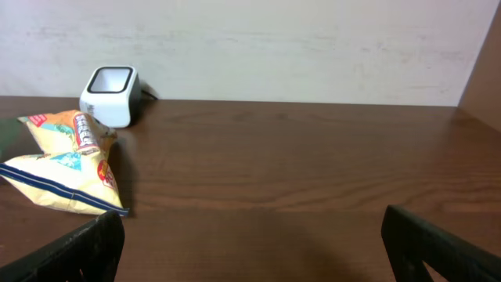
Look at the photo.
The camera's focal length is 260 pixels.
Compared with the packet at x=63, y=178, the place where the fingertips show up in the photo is lower.
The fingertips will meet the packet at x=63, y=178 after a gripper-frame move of 212 millimeters to the left, 89 millimeters down and 170 millimeters forward.
